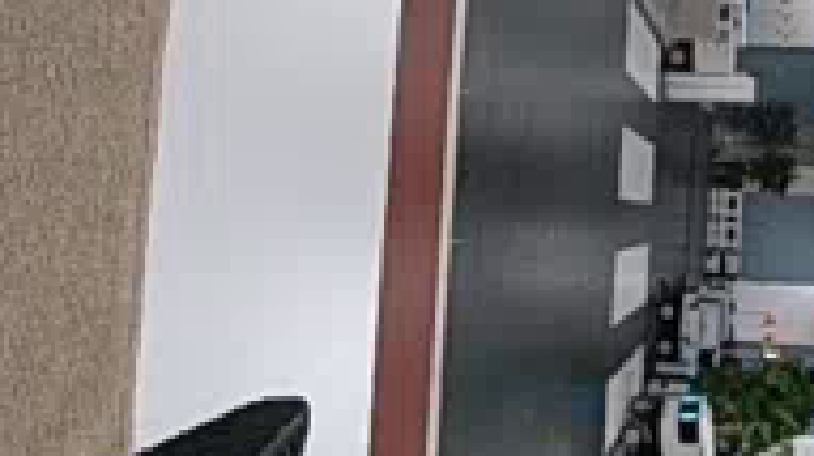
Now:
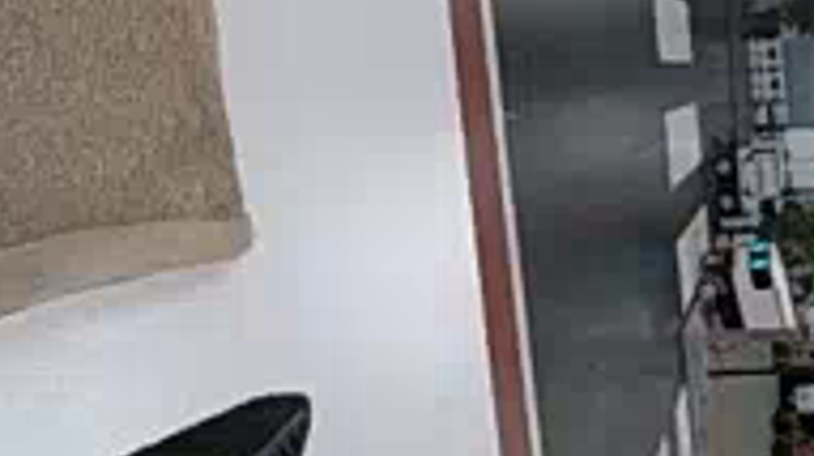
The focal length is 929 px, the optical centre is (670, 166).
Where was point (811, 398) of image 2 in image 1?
out of view
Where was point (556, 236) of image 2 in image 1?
[484, 366]
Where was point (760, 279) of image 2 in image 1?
[687, 432]
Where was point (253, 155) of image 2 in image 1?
[147, 384]
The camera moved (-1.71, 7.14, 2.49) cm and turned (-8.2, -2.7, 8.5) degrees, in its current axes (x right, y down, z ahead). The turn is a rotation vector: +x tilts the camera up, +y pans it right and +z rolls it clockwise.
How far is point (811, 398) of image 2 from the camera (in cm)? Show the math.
Match in image 1: out of view, so can't triangulate
Estimated depth ≈ 1137.3 cm
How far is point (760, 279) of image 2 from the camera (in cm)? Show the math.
Match in image 1: (687, 432)
Lens distortion: small
Without the rotation = (687, 432) rotated by (8.2, 2.7, -8.5) degrees = (758, 285)
Shift in y = 285 - 279 = 6 px, too small to triangulate
Estimated depth ≈ 733.6 cm
